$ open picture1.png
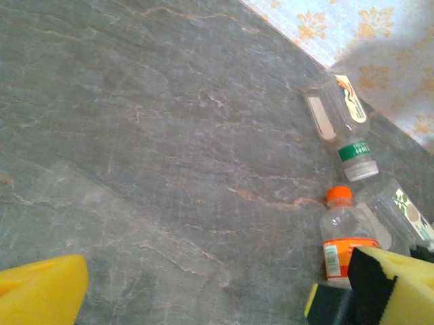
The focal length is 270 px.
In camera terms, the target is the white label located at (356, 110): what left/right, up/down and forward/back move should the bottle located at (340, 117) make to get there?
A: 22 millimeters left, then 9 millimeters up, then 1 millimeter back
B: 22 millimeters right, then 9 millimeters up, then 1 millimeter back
B: 22 millimeters right, then 9 millimeters up, then 1 millimeter back

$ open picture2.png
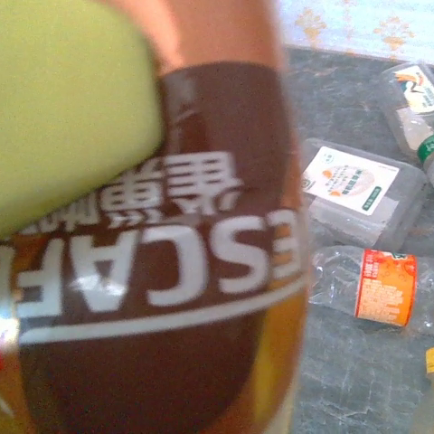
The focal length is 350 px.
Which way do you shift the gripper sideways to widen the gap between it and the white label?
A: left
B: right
A: left

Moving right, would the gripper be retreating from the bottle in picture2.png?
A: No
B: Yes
A: No

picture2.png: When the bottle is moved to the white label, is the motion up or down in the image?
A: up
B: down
A: up

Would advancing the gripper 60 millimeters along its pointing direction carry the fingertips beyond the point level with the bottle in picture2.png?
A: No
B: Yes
A: No

